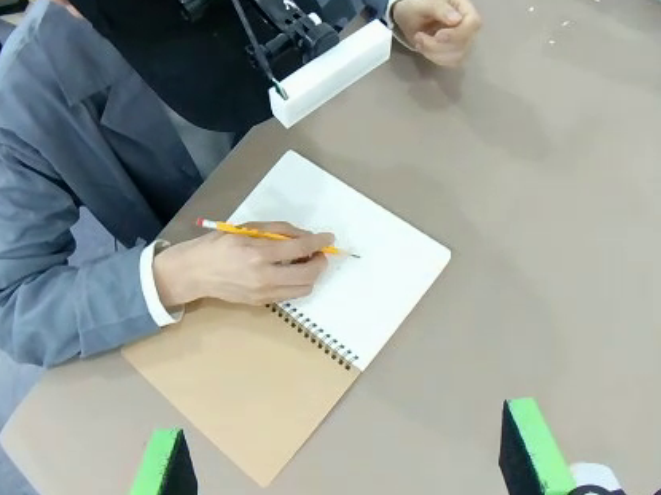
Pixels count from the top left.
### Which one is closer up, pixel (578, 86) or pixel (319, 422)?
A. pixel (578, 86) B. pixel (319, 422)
B

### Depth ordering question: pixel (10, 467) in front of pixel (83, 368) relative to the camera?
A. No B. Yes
A

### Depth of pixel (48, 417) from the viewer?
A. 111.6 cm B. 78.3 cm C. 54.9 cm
C

